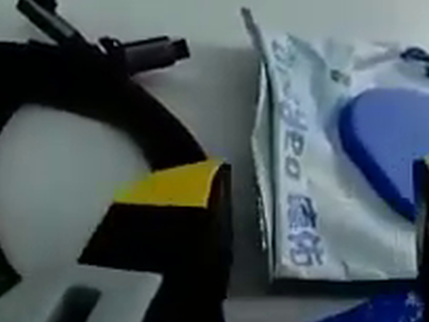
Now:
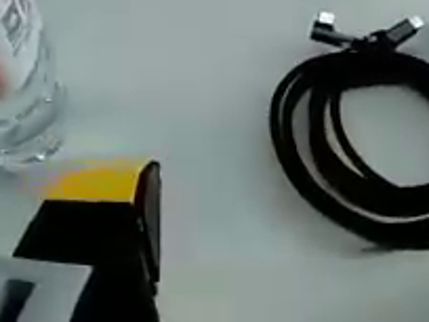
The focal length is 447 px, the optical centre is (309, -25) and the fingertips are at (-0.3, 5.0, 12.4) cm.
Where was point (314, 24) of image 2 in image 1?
out of view
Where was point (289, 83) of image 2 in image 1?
out of view
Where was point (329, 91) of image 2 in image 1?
[2, 97]
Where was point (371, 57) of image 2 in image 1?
[81, 71]
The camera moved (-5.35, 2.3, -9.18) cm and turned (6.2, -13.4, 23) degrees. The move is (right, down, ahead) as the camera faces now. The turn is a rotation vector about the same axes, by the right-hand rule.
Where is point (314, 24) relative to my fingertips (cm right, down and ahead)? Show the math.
In image 1: out of view, so can't triangulate
Depth ≈ 24.1 cm
Right of the camera = (x - centre x) × depth / focal length = (314 - 309) × 24.1 / 447 = 0.3 cm
Down from the camera = (y - centre y) × depth / focal length = (24 - (-25)) × 24.1 / 447 = 2.6 cm
From the fingertips = (right, down, depth) - fingertips = (0.3, 2.6, 24.1) - (-0.3, 5.0, 12.4) = (0.6, -2.4, 11.7) cm
Between the fingers? no
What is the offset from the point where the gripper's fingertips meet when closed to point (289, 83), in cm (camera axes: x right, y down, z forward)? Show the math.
In image 1: out of view, so can't triangulate
Depth ≈ 21.1 cm
Right of the camera = (x - centre x) × depth / focal length = (289 - 309) × 21.1 / 447 = -0.9 cm
Down from the camera = (y - centre y) × depth / focal length = (83 - (-25)) × 21.1 / 447 = 5.1 cm
From the fingertips = (right, down, depth) - fingertips = (-0.9, 5.1, 21.1) - (-0.3, 5.0, 12.4) = (-0.6, 0.1, 8.7) cm
Between the fingers? no
